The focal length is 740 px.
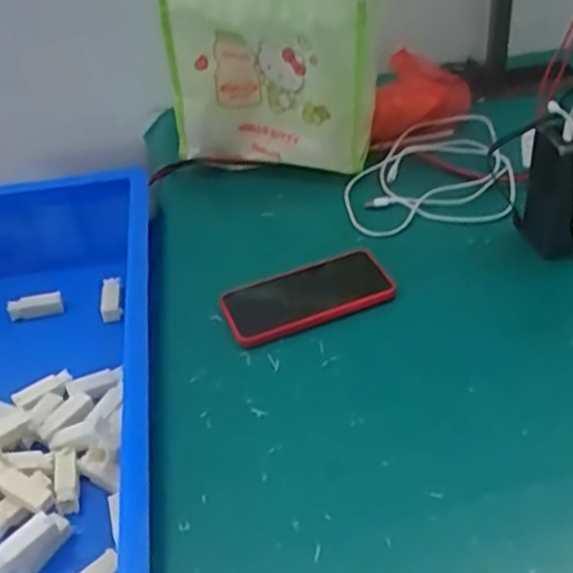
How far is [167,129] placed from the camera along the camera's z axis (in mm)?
1146

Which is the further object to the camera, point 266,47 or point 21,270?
point 21,270

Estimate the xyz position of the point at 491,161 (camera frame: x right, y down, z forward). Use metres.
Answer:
(0.246, -0.150, 0.881)

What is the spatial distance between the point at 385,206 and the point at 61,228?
41.6 cm

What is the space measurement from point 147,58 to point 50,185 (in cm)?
19.7

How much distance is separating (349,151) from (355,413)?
0.378m

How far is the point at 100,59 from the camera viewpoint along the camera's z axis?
33.23 inches

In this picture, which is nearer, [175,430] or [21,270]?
[175,430]

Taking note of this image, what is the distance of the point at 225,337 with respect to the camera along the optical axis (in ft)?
2.374

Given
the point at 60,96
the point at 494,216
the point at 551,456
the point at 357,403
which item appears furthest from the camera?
the point at 60,96

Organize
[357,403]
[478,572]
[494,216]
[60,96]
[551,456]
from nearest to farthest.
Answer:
[478,572] → [551,456] → [357,403] → [494,216] → [60,96]

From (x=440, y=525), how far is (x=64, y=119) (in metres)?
0.731

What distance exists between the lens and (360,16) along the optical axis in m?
0.772

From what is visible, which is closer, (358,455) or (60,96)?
(358,455)

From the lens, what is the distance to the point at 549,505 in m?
0.545

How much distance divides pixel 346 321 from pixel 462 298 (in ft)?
0.390

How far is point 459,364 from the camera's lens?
662mm

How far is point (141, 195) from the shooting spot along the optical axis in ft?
3.162

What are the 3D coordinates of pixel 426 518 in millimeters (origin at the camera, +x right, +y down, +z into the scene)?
(106, 175, 552)

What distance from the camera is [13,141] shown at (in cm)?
102.3

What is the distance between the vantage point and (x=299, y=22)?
795mm

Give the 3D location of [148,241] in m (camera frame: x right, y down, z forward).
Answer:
(-0.171, -0.055, 0.922)

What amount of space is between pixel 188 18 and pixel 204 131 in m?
0.140
